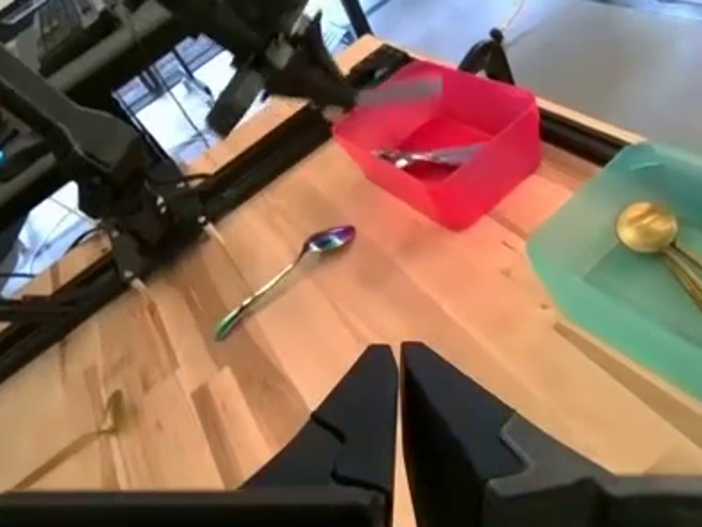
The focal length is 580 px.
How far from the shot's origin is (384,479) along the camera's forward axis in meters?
0.061

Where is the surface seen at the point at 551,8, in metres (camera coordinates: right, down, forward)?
(0.827, -1.057, 2.413)

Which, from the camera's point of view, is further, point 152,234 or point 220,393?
point 152,234

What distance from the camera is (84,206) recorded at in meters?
0.638

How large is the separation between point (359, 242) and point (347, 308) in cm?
8.1

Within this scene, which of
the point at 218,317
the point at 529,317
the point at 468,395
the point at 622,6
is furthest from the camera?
the point at 622,6

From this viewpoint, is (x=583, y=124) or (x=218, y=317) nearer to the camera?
(x=583, y=124)

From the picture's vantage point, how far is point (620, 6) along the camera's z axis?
2.207m

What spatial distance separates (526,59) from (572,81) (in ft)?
0.917

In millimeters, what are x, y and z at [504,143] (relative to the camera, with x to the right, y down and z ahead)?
(128, -100, 488)

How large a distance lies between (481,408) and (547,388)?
340 millimetres

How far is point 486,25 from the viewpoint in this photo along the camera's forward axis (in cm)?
252.9

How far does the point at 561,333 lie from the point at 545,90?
6.114 feet

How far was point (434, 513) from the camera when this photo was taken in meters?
0.077

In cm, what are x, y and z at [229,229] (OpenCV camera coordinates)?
(-14.4, -4.0, 68.7)

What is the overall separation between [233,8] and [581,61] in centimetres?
196.3

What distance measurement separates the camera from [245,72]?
1.447ft

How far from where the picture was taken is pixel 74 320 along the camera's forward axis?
68.4 cm

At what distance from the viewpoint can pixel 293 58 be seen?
453mm

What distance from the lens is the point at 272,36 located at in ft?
1.458

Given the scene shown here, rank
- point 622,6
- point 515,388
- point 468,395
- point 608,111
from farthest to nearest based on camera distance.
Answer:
1. point 622,6
2. point 608,111
3. point 515,388
4. point 468,395

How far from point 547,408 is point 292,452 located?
35.1 cm

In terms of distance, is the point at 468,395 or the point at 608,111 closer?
the point at 468,395
